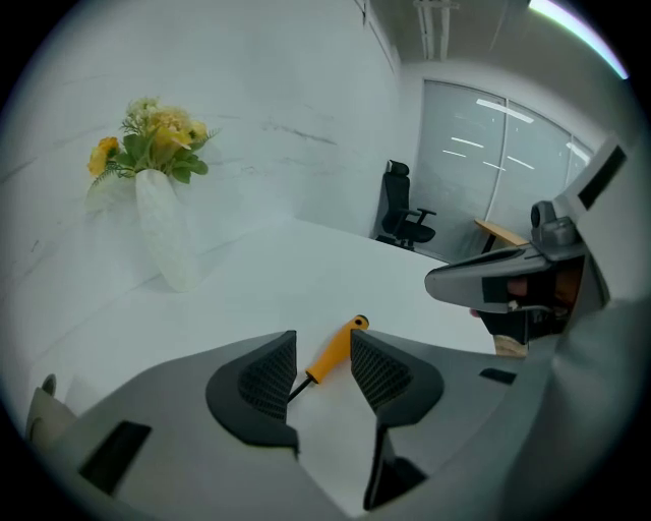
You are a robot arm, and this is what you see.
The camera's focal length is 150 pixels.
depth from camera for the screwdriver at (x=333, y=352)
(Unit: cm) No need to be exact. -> Approximately 15 centimeters.
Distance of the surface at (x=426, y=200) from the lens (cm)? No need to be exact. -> It's 187 centimeters away.
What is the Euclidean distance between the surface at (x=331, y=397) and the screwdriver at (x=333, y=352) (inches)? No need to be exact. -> ~2 inches
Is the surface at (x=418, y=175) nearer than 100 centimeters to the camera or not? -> Nope
